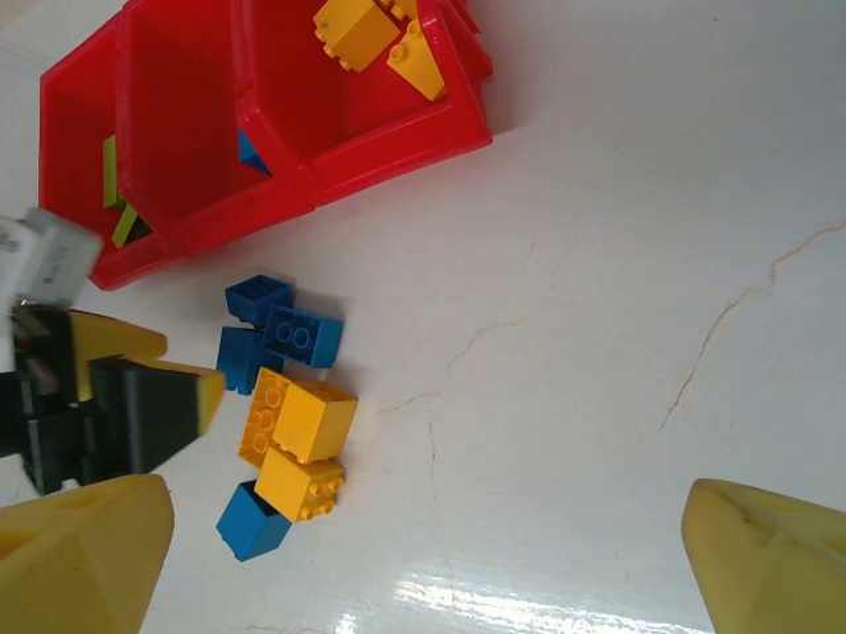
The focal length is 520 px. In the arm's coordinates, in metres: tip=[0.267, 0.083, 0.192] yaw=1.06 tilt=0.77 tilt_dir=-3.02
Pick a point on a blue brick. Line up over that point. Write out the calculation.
Blue brick: pixel (251, 297)
Going straight down, the gripper lands at: (614, 429)
Offset right in the picture ≈ -0.222 m
Offset up in the picture ≈ 0.079 m
Picture right, in the arm's axes = (cos(yaw), sin(yaw)) = (cos(1.06), sin(1.06)) = (0.489, 0.872)
Picture up, in the arm's axes = (-sin(yaw), cos(yaw)) = (-0.872, 0.489)
Move = offset right × picture right + offset up × picture up = -0.222 × (0.489, 0.872) + 0.079 × (-0.872, 0.489) = (-0.177, -0.155) m
New position = tip + move = (0.267, 0.083) + (-0.177, -0.155) = (0.090, -0.072) m
Length of the move = √((-0.177)² + (-0.155)²) = 0.235 m
Lined up before moving (within 0.02 m)? 0.235 ≥ 0.02, so no
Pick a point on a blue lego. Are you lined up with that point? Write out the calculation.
Blue lego: pixel (251, 525)
Going straight down, the gripper lands at: (614, 429)
Offset right in the picture ≈ -0.212 m
Offset up in the picture ≈ -0.066 m
Picture right, in the arm's axes = (cos(yaw), sin(yaw)) = (cos(1.06), sin(1.06)) = (0.489, 0.872)
Picture up, in the arm's axes = (-sin(yaw), cos(yaw)) = (-0.872, 0.489)
Move = offset right × picture right + offset up × picture up = -0.212 × (0.489, 0.872) + (-0.066) × (-0.872, 0.489) = (-0.046, -0.217) m
New position = tip + move = (0.267, 0.083) + (-0.046, -0.217) = (0.221, -0.134) m
Length of the move = √((-0.046)² + (-0.217)²) = 0.222 m
Lined up (within 0.02 m)? 0.222 ≥ 0.02, so no
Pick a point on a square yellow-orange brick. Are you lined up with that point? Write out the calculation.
Square yellow-orange brick: pixel (315, 419)
Going straight down, the gripper lands at: (614, 429)
Offset right in the picture ≈ -0.161 m
Offset up in the picture ≈ 0.000 m
Picture right, in the arm's axes = (cos(yaw), sin(yaw)) = (cos(1.06), sin(1.06)) = (0.489, 0.872)
Picture up, in the arm's axes = (-sin(yaw), cos(yaw)) = (-0.872, 0.489)
Move = offset right × picture right + offset up × picture up = -0.161 × (0.489, 0.872) + 0.000 × (-0.872, 0.489) = (-0.079, -0.140) m
New position = tip + move = (0.267, 0.083) + (-0.079, -0.140) = (0.188, -0.057) m
Length of the move = √((-0.079)² + (-0.140)²) = 0.161 m
Lined up (within 0.02 m)? 0.161 ≥ 0.02, so no
